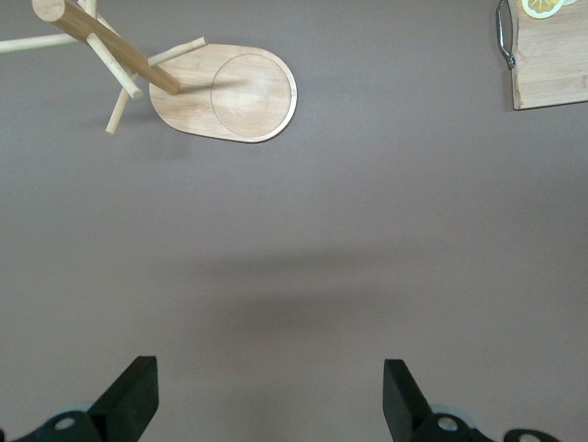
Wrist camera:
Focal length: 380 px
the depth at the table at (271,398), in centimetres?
around 63.9 cm
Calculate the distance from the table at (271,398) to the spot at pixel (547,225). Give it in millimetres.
around 526 mm
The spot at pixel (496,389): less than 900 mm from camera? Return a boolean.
true
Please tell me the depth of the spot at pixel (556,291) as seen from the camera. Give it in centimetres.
around 61.1 cm
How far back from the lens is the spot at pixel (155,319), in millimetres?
around 622 mm
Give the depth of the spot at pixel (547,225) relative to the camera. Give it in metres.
around 0.597 m
